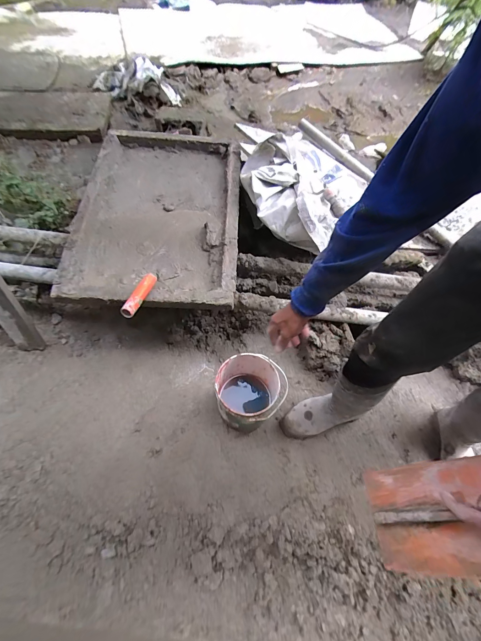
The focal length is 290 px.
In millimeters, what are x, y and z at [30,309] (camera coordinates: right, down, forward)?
(-742, -37, 1029)

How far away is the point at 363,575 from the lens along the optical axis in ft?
2.555

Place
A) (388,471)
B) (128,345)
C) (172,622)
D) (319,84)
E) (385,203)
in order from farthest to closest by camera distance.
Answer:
1. (319,84)
2. (128,345)
3. (172,622)
4. (388,471)
5. (385,203)

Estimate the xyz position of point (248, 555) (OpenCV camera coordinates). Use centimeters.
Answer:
(2.3, 63.7, 79.1)

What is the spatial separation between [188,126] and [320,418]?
1.623 meters

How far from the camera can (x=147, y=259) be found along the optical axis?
0.899 m

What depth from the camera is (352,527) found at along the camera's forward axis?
31.71 inches

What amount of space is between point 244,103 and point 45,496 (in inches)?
90.90

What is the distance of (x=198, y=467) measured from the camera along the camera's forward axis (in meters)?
0.849

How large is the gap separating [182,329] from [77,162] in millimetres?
1221

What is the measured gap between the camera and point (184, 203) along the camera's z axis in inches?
39.84

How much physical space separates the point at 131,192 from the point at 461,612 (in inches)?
61.07

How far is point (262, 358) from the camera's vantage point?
2.668 feet

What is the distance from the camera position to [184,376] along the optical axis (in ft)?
3.230

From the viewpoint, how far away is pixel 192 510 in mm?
811

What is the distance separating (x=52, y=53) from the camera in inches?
78.51

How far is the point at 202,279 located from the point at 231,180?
0.399 m

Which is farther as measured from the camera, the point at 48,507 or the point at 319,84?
the point at 319,84

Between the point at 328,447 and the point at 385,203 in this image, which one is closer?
the point at 385,203

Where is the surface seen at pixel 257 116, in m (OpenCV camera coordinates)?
(0.109, -1.302, 1.872)

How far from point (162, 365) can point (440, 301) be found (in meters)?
0.808

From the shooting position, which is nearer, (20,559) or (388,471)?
(388,471)

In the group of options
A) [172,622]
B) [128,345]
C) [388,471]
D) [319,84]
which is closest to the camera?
[388,471]
